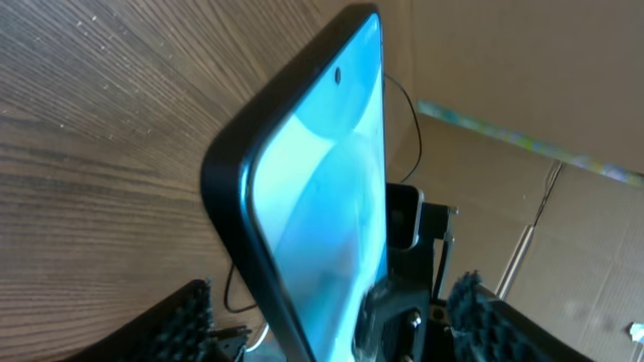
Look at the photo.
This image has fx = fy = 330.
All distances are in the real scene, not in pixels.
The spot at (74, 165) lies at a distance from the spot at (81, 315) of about 6 inches.
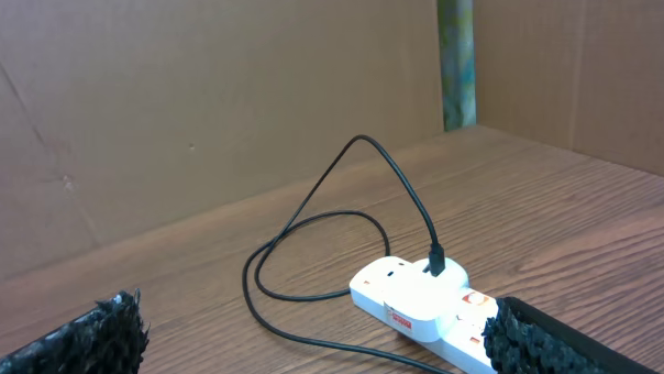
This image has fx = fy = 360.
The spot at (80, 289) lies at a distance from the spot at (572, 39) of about 30 inches.
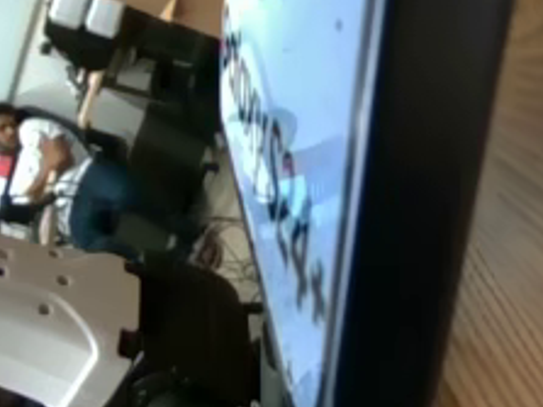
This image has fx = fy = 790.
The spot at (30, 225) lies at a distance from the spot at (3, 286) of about 119 inches.
